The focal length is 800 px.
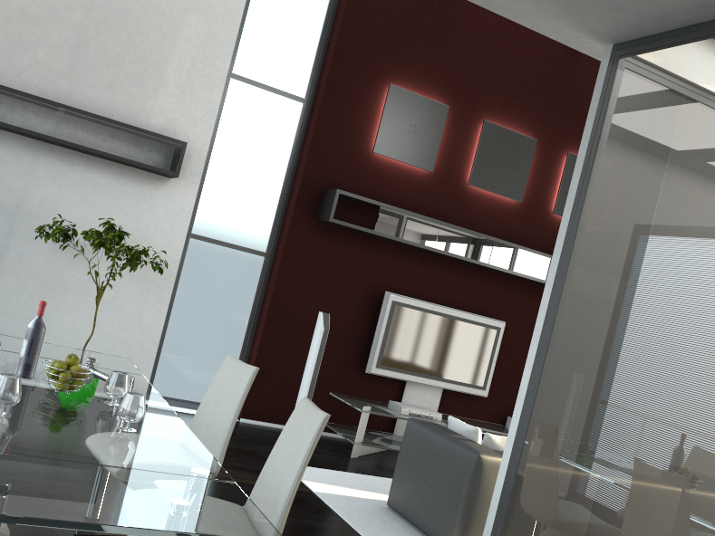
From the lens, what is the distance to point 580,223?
3340 mm

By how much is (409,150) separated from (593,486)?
5.28 meters

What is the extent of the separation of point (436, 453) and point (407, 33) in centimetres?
434

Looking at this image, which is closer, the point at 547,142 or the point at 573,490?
the point at 573,490

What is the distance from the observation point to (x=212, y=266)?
7.38m

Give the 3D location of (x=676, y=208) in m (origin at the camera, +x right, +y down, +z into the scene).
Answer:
(1.15, -0.21, 2.89)

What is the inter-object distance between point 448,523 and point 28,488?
3325mm

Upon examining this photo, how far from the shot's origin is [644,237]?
9.83 ft

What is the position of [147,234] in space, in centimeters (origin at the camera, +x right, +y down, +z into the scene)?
(-181, -28, 691)

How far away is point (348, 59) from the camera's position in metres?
7.55

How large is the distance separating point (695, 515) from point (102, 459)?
1.85m

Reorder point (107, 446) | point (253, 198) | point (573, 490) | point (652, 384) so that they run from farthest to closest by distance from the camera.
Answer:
point (253, 198) > point (573, 490) > point (652, 384) > point (107, 446)

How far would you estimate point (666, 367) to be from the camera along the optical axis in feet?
9.05

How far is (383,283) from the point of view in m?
7.88

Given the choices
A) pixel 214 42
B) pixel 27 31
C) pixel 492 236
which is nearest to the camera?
pixel 27 31

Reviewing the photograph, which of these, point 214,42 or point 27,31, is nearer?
point 27,31

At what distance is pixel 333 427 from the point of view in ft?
24.4

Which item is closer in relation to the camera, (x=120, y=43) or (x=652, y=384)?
(x=652, y=384)

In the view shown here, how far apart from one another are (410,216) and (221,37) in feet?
7.70

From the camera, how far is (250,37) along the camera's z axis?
737 centimetres

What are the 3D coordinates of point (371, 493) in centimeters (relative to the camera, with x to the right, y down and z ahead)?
(11, 166, 586)

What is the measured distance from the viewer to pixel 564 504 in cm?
303

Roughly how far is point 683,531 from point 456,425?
2.97 m
